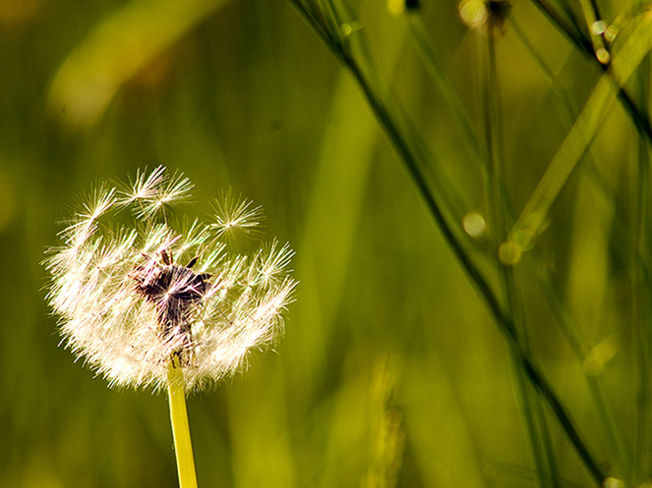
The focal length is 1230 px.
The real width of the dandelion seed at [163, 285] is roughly 42 millimeters.
